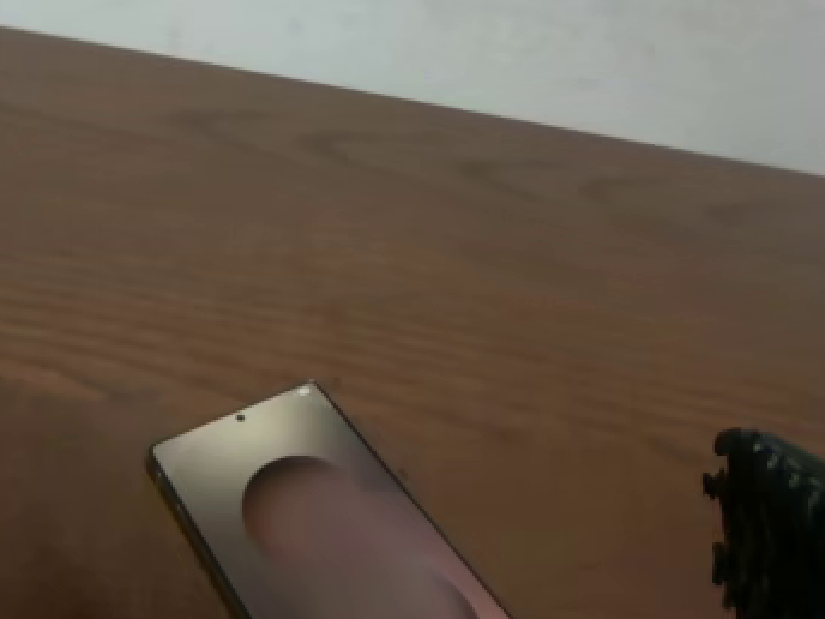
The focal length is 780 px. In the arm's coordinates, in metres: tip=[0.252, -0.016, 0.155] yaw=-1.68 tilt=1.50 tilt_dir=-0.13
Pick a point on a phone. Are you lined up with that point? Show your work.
Phone: pixel (329, 536)
Going straight down, the gripper lands: below the image
Gap right in the image ≈ 0.029 m
Gap up in the image ≈ 0.107 m
Image right, in the arm's axes = (cos(yaw), sin(yaw)) = (cos(-1.68), sin(-1.68)) = (-0.109, -0.994)
Image up, in the arm's axes = (-sin(yaw), cos(yaw)) = (0.994, -0.109)
Move = gap right * image right + gap up * image up = 0.029 * (-0.109, -0.994) + 0.107 * (0.994, -0.109) = (0.103, -0.040) m
New position = tip + move = (0.252, -0.016) + (0.103, -0.040) = (0.355, -0.056) m
Distance to move = sqrt(0.103^2 + (-0.040)^2) = 0.110 m
Lined up (within 0.02 m)? 0.110 >= 0.02, so no
